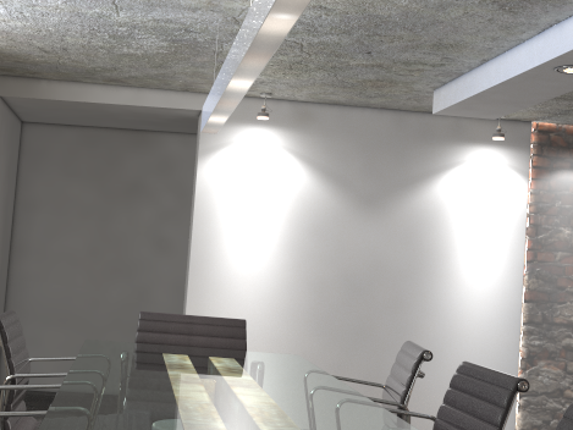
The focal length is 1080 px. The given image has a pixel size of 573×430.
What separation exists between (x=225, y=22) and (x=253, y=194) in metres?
2.26

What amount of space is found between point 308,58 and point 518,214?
231 cm

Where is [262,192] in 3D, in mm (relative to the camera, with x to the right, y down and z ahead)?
(-159, -146, 6981)

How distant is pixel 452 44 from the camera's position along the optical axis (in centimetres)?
501

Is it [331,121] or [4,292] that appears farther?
[4,292]

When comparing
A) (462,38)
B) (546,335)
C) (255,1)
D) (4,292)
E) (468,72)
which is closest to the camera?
(255,1)

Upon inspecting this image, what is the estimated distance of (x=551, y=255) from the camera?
22.2 feet

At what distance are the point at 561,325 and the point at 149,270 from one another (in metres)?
3.15

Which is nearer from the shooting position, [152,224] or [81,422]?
[81,422]

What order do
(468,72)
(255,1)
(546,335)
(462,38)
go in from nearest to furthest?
(255,1), (462,38), (468,72), (546,335)

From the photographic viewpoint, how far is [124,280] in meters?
8.19

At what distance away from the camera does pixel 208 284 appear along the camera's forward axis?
272 inches

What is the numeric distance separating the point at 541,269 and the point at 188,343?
2990mm

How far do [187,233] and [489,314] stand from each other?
2.40 m

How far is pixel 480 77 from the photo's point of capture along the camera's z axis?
17.8 feet

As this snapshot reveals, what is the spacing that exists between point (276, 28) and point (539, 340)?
15.7ft

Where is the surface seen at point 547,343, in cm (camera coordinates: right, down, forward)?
(157, 78, 672)

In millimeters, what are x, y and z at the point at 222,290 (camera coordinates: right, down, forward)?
(-407, 478, 6925)

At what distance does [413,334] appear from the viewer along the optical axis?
7089 millimetres

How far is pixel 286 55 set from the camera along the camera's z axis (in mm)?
5522

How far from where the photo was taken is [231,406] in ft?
9.40

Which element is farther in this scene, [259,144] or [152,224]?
[152,224]

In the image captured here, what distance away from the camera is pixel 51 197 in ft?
26.7
